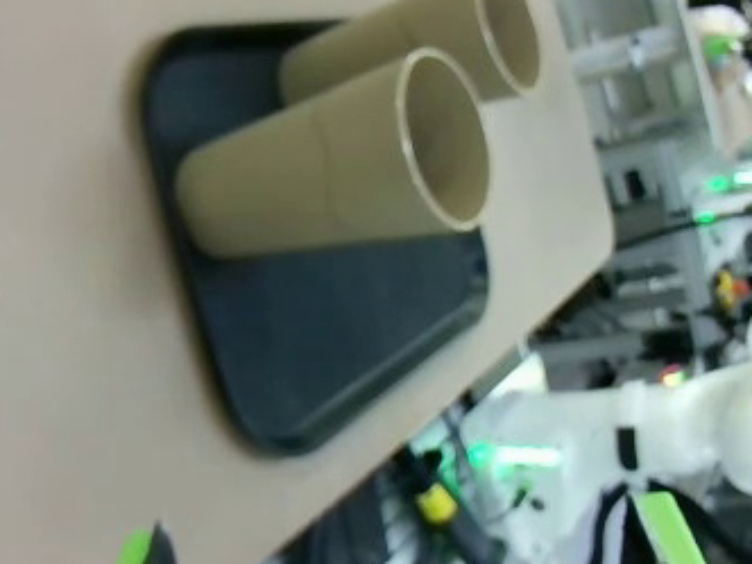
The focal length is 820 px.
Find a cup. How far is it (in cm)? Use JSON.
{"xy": [381, 159], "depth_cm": 35.3}
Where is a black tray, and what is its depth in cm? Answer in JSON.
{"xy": [311, 331], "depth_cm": 52.0}
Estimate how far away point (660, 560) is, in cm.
10.0
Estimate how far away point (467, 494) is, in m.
0.886
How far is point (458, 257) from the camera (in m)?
0.683
